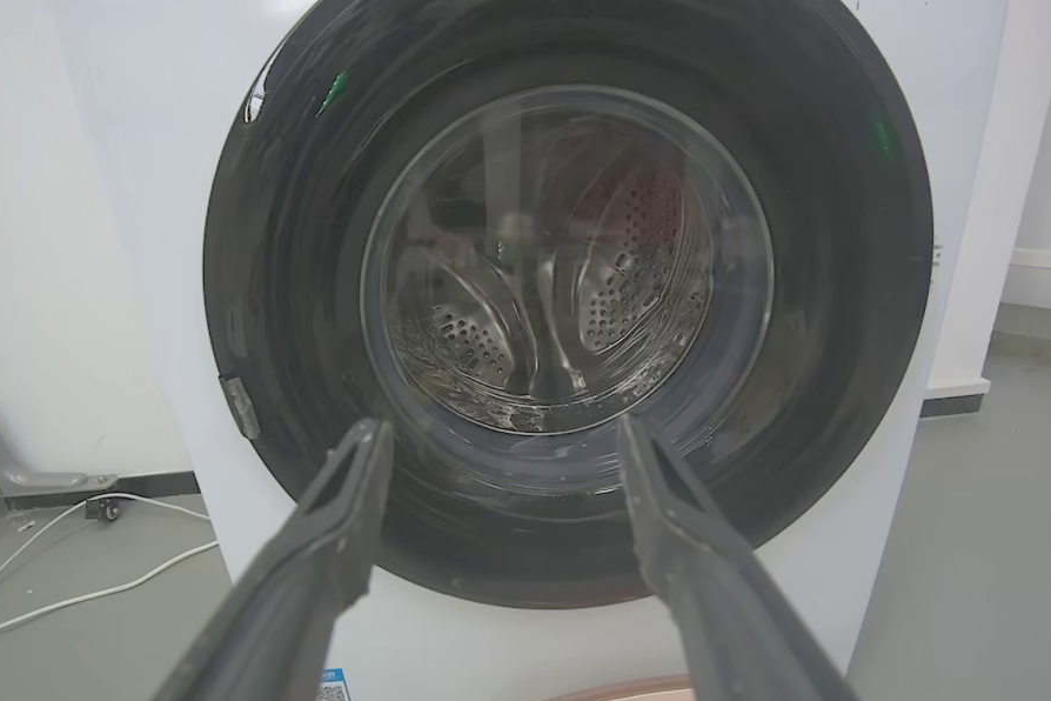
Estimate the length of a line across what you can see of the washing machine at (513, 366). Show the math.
Actual size ≈ 60.1 cm
Endpoints: (159, 366), (928, 366)
Size in pixels = 928 - 159 = 769 px
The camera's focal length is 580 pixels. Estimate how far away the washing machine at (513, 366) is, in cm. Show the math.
Depth = focal length · actual size / size in pixels = 580 · 60.1 / 769 = 45.3 cm
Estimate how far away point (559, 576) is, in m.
0.481
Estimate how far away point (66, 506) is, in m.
1.129
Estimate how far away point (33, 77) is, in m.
0.806
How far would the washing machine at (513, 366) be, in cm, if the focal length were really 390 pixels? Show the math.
Depth = focal length · actual size / size in pixels = 390 · 60.1 / 769 = 30.5 cm
